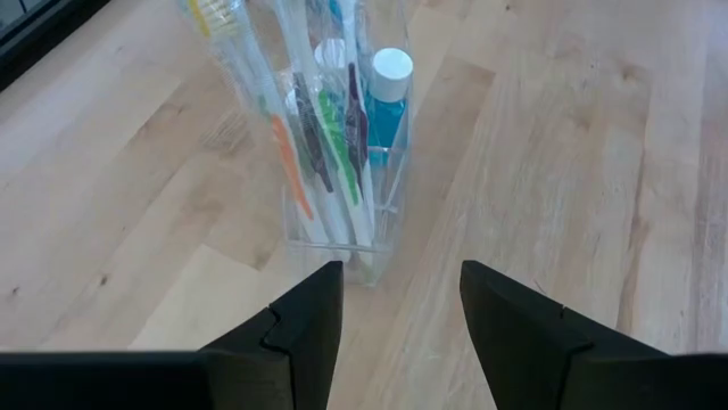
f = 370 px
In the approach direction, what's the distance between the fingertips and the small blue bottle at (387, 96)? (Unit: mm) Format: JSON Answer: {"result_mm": 120}
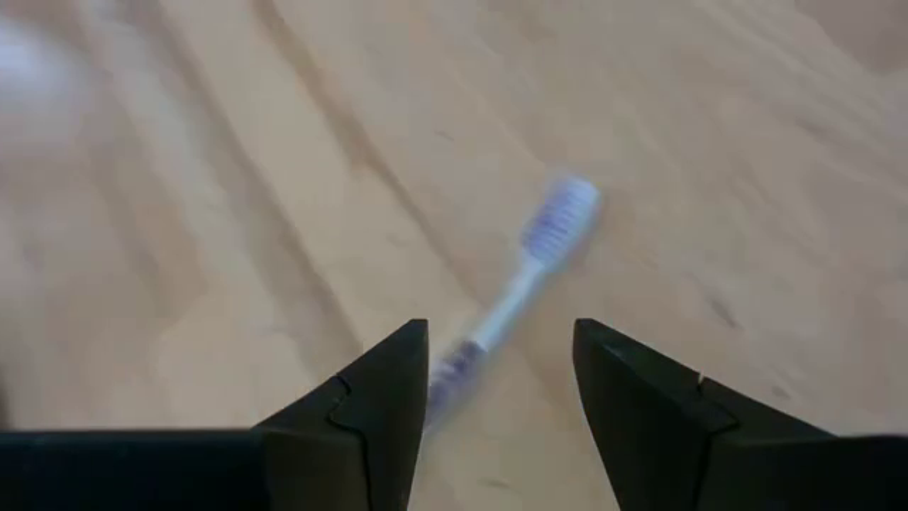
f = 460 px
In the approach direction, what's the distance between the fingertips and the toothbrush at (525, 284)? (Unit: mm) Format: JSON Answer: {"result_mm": 56}
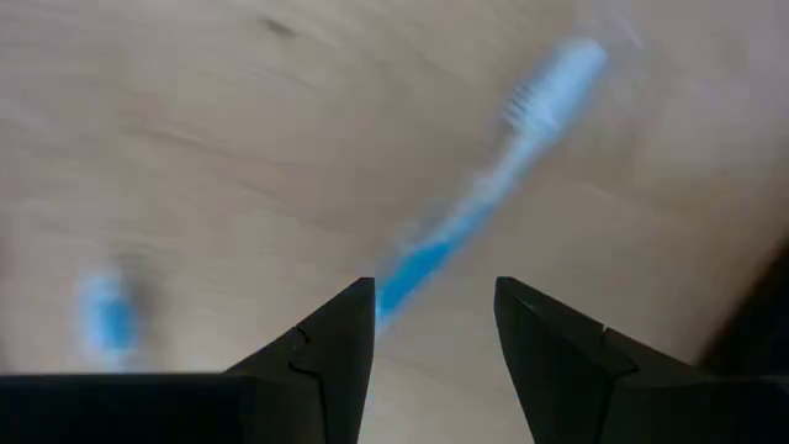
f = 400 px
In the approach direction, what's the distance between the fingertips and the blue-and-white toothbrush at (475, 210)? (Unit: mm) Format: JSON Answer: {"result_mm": 42}
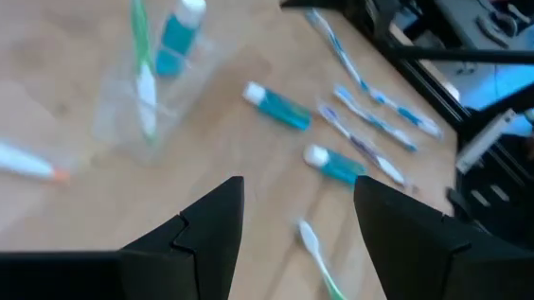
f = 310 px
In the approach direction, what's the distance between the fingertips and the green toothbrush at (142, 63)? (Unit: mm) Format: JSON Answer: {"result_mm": 142}
